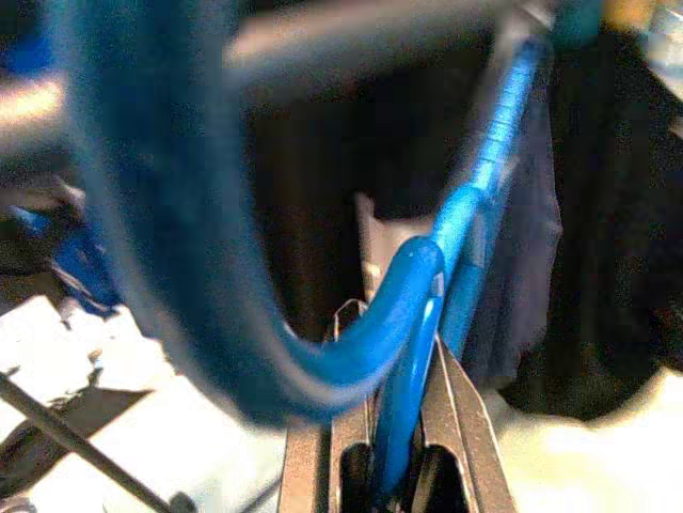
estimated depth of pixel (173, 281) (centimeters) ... 6
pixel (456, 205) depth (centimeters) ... 11
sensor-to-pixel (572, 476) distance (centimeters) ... 85
